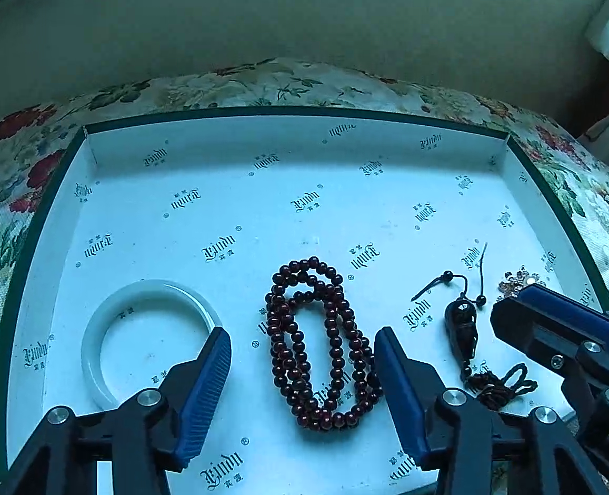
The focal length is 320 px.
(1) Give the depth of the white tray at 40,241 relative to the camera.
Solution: 126 millimetres.
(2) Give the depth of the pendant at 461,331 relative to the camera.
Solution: 141 millimetres.
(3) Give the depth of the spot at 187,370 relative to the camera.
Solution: 89 millimetres.
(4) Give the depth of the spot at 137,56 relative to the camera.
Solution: 317 millimetres.
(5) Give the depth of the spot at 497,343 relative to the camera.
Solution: 151 millimetres.
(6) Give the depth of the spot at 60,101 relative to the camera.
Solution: 282 millimetres.
